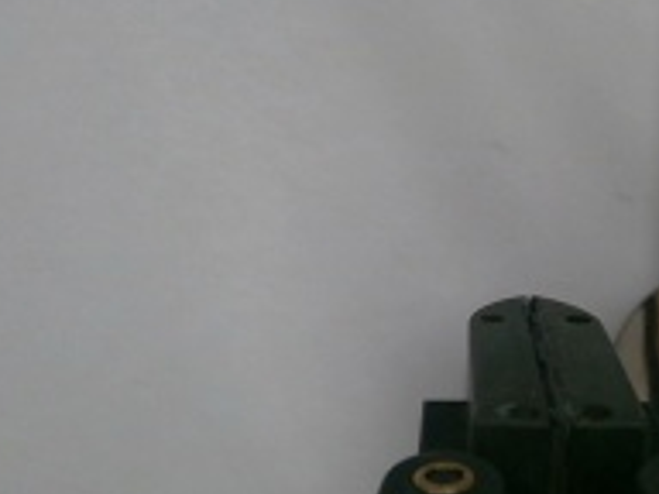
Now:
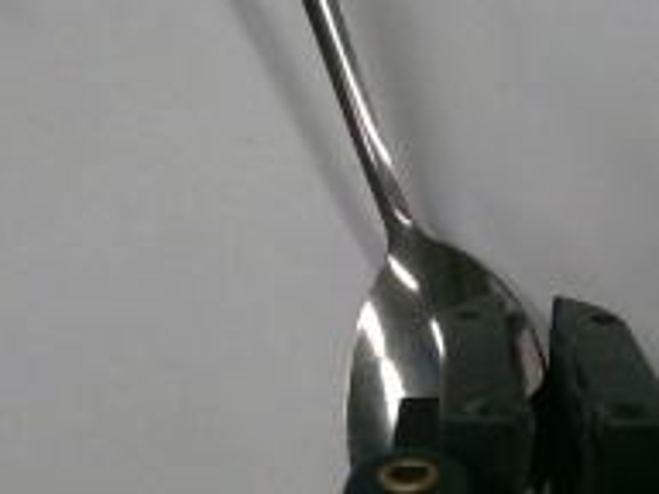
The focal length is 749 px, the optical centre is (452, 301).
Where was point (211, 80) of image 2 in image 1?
[446, 66]
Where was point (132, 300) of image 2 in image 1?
[358, 339]
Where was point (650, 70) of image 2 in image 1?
out of view
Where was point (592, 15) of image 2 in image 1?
out of view
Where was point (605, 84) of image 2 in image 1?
out of view
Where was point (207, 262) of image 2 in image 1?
[450, 304]
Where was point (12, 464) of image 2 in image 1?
out of view
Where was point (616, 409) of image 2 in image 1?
on the gripper
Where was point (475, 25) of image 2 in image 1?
out of view
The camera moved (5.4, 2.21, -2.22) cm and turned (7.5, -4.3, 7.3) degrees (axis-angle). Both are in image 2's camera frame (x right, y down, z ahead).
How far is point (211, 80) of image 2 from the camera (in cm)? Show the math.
In image 1: (446, 66)
Lens distortion: small
Without the rotation = (446, 66) rotated by (-7.5, 4.3, -7.3) degrees = (479, 169)
Disparity in x = 479 - 211 = 268 px
Pixels from centre = 479 - 452 = 27 px
Depth = (focal length × move right - pixels from centre × move ahead) / disparity = (749 × 5.4 - 27 × (-2.22)) / 268 = (4044.6 - (-59.94)) / 268 = 4104.54 / 268 = 15.3 cm
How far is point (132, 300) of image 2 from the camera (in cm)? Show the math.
In image 1: (358, 339)
Lens distortion: small
Without the rotation = (358, 339) rotated by (-7.5, 4.3, -7.3) degrees = (425, 446)
Disparity in x = 425 - 132 = 293 px
Pixels from centre = 425 - 452 = -27 px
Depth = (focal length × move right - pixels from centre × move ahead) / disparity = (749 × 5.4 - (-27) × (-2.22)) / 293 = (4044.6 - 59.94) / 293 = 3984.66 / 293 = 13.6 cm
